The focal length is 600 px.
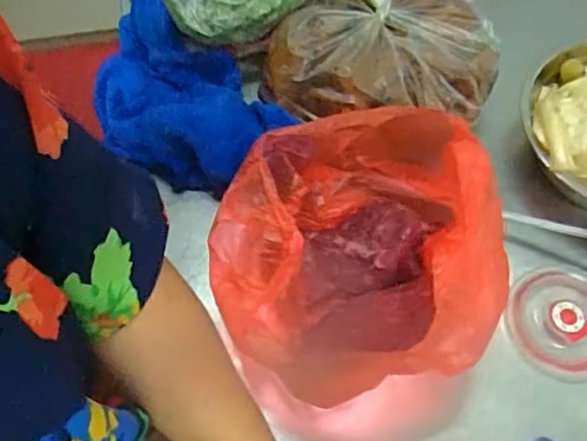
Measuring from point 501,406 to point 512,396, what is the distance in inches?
0.50

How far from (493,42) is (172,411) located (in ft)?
1.508

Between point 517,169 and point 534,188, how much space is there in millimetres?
33

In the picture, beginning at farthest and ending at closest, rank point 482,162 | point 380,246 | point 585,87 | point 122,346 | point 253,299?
point 585,87, point 380,246, point 253,299, point 482,162, point 122,346

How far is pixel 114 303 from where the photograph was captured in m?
0.328

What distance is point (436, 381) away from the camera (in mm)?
529

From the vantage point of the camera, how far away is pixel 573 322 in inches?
20.75

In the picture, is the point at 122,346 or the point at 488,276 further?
the point at 488,276

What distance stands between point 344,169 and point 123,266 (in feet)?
1.012

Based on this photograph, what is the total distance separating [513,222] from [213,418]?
359 millimetres

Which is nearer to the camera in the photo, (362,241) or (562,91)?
(362,241)

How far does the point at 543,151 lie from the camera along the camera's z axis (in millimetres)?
551

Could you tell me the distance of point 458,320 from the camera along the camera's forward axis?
1.318ft

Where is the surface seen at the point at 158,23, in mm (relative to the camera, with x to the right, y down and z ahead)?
(-152, -221, 680)

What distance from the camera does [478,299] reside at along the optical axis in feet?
1.337

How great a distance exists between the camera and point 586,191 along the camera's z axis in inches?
21.08

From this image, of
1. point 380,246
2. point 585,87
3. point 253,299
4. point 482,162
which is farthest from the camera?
point 585,87

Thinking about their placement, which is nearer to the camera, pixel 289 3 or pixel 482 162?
pixel 482 162

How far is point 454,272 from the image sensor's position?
1.292ft

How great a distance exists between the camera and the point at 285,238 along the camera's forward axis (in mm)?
505

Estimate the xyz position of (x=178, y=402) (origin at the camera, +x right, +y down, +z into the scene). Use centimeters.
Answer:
(-6.6, 10.4, 34.7)

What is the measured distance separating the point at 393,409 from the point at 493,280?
0.168 m

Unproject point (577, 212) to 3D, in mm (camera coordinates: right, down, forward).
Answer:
(276, -8, 586)
